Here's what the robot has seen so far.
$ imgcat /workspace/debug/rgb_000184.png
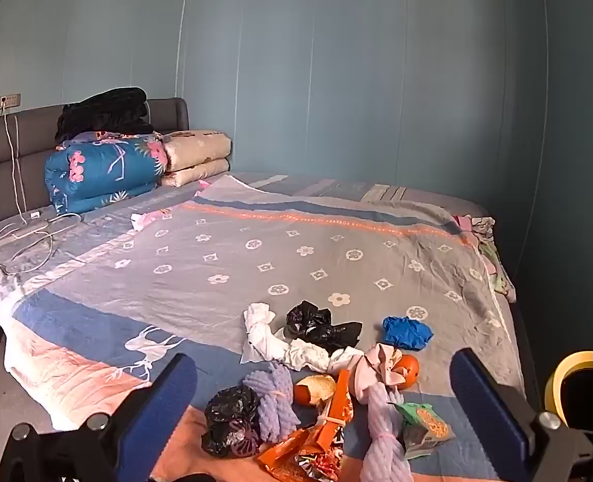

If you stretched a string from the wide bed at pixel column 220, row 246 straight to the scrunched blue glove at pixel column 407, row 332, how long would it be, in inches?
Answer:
22 inches
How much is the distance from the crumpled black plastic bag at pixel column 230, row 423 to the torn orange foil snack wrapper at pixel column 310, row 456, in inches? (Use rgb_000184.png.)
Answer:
3 inches
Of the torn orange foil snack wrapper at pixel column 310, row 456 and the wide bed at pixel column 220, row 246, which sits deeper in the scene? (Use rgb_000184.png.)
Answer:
the wide bed
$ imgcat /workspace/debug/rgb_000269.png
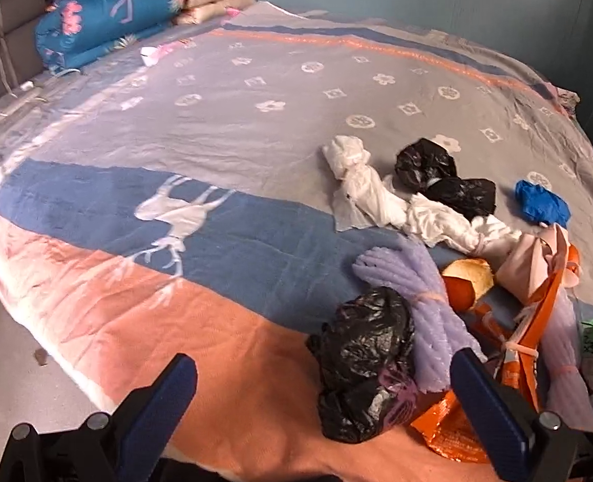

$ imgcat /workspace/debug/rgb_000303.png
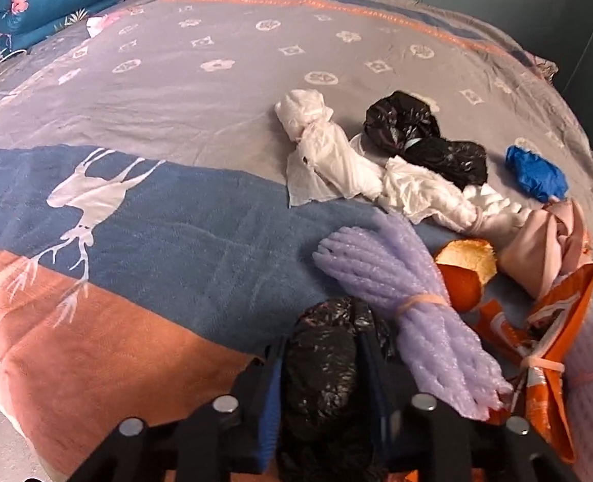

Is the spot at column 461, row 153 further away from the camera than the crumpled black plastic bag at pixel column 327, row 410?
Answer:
yes
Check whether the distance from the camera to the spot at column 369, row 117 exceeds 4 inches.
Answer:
yes
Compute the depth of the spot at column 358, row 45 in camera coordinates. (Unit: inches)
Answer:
18 inches
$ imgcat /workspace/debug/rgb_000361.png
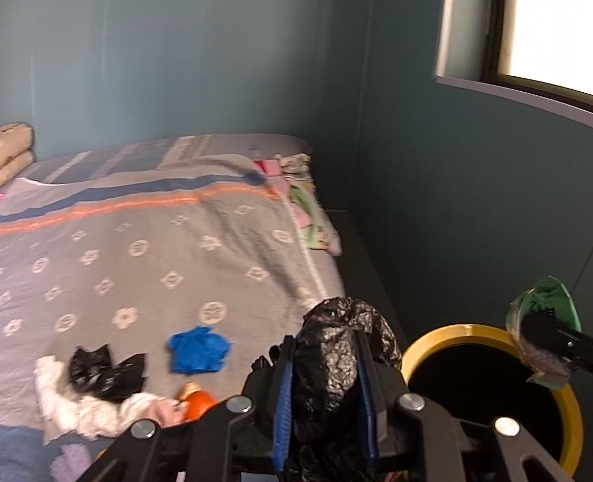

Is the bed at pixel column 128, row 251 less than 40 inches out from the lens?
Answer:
yes
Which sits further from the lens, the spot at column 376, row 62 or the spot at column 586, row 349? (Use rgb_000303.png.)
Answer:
the spot at column 376, row 62
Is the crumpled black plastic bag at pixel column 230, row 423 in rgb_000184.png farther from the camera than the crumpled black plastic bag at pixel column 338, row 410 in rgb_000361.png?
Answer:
yes
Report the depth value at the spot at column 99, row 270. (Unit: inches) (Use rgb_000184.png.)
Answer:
29 inches
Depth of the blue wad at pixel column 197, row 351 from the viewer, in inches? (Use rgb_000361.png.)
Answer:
15 inches
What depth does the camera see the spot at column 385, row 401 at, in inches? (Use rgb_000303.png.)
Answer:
3 inches
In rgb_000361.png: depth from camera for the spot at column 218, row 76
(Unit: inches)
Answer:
58 inches
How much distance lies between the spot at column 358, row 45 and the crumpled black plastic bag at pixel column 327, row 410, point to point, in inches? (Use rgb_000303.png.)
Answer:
21 inches
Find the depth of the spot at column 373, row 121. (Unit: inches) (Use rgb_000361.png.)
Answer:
56 inches
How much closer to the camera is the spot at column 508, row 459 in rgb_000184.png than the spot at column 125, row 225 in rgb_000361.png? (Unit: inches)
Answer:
25 inches
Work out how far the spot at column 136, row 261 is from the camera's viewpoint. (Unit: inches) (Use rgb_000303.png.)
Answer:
7 inches
